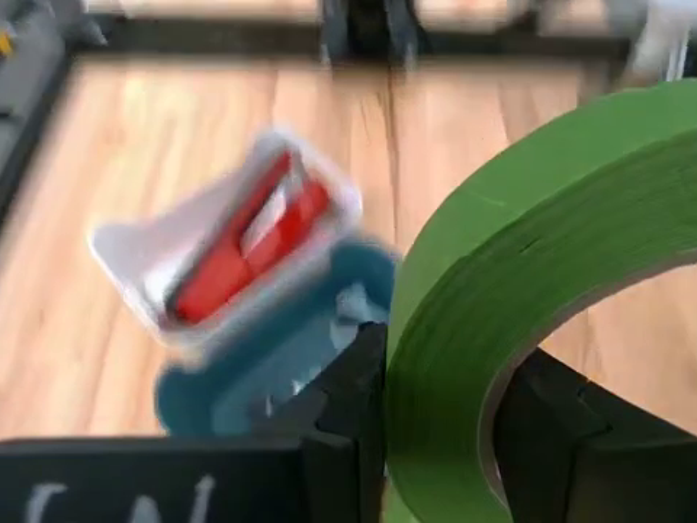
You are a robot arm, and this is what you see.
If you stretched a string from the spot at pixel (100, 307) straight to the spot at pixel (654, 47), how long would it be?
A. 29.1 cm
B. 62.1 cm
B
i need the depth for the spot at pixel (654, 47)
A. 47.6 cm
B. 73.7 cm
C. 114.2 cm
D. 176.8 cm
A
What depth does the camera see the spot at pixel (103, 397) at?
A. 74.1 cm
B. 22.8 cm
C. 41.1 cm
C
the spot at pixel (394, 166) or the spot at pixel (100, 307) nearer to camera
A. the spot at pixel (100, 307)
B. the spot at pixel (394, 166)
A
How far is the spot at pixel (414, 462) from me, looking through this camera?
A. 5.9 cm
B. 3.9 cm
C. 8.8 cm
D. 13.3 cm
C
